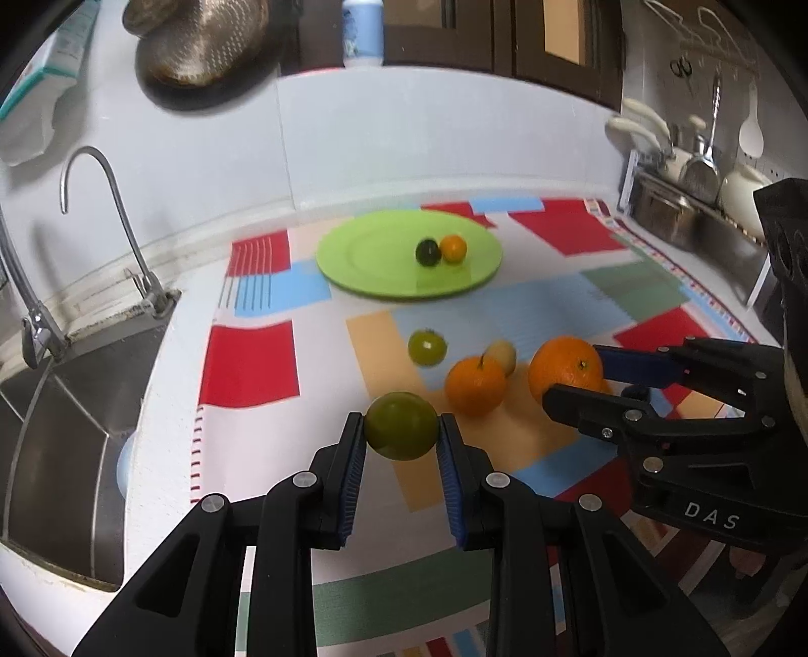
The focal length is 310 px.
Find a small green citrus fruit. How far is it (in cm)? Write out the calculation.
Position in the image: (402, 425)
Edge pixels: (364, 426), (439, 426)
Size in pixels = 439 - 364 = 75 px
Real size: about 2.7 cm
Depth = focal length * real size / size in pixels = 310 * 2.7 / 75 = 11.2 cm
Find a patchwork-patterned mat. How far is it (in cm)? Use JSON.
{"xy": [253, 364], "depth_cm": 24.0}
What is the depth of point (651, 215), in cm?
46.0
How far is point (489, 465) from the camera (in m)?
0.088
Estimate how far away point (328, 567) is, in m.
0.133
